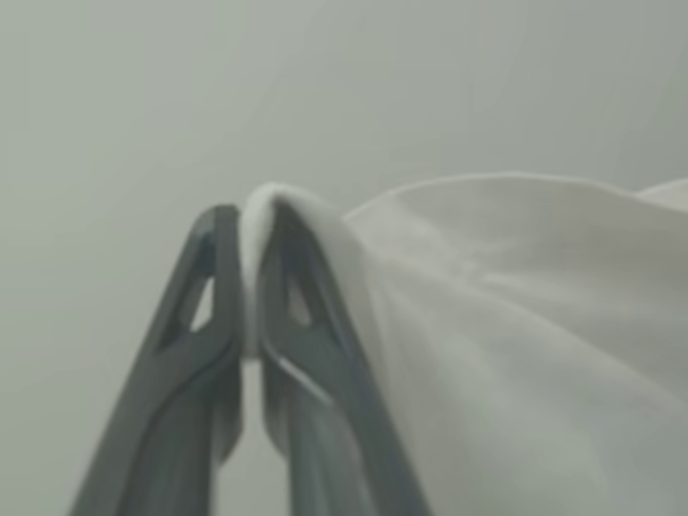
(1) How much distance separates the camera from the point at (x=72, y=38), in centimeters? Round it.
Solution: 55 centimeters
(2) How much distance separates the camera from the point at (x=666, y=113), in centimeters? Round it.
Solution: 70 centimeters
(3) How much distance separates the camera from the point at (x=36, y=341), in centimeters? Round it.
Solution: 54 centimeters
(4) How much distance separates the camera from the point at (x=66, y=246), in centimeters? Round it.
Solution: 55 centimeters
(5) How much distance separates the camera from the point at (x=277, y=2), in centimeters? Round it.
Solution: 59 centimeters
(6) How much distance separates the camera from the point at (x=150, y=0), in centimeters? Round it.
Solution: 56 centimeters
